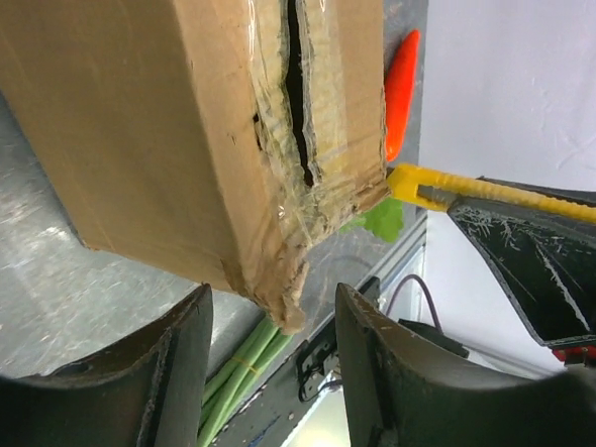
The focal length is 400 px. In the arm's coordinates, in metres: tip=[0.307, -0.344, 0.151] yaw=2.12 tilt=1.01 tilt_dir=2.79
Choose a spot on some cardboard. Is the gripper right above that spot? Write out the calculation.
Cardboard: pixel (141, 105)
Going straight down, the gripper lands at: (269, 293)
Gap right in the picture ~ -0.027 m
Gap up in the picture ~ 0.068 m
Picture right, in the arm's axes = (cos(yaw), sin(yaw)) = (cos(2.12), sin(2.12)) = (-0.522, 0.853)
Picture up, in the arm's axes = (-sin(yaw), cos(yaw)) = (-0.853, -0.522)
Move = gap right * picture right + gap up * picture up = -0.027 * (-0.522, 0.853) + 0.068 * (-0.853, -0.522) = (-0.044, -0.059) m
Goal = tip + move = (0.307, -0.344) + (-0.044, -0.059) = (0.263, -0.403) m
Length of the move = sqrt((-0.044)**2 + (-0.059)**2) = 0.074 m
Lined up (within 0.02 m)? 0.074 >= 0.02, so no
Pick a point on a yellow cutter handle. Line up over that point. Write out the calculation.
Yellow cutter handle: pixel (406, 179)
Going straight down, the gripper lands at: (269, 293)
Gap right in the picture ~ 0.101 m
Gap up in the picture ~ 0.032 m
Picture right, in the arm's axes = (cos(yaw), sin(yaw)) = (cos(2.12), sin(2.12)) = (-0.522, 0.853)
Picture up, in the arm's axes = (-sin(yaw), cos(yaw)) = (-0.853, -0.522)
Move = gap right * picture right + gap up * picture up = 0.101 * (-0.522, 0.853) + 0.032 * (-0.853, -0.522) = (-0.080, 0.069) m
Goal = tip + move = (0.307, -0.344) + (-0.080, 0.069) = (0.227, -0.275) m
Length of the move = sqrt((-0.080)**2 + 0.069**2) = 0.106 m
Lined up already (within 0.02 m)? 0.106 >= 0.02, so no
